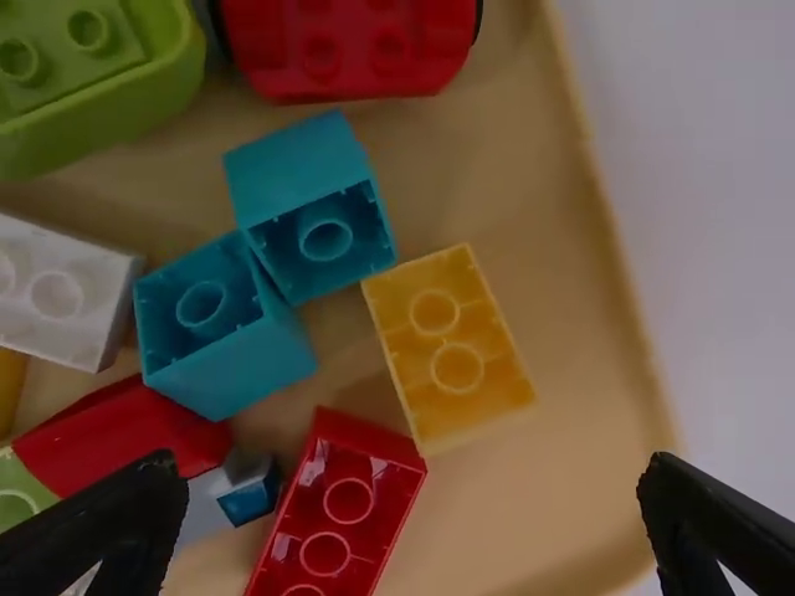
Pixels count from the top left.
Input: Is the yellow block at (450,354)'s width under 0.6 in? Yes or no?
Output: No.
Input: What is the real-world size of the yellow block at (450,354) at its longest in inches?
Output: 1.9
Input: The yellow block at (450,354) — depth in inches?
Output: 4.9
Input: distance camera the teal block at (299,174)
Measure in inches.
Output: 4.4
